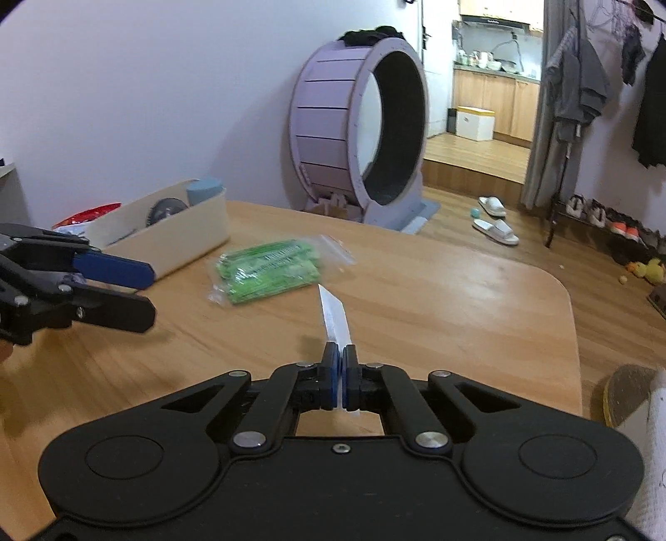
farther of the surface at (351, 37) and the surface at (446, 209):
the surface at (446, 209)
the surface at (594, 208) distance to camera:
119cm
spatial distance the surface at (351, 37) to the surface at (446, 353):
137cm
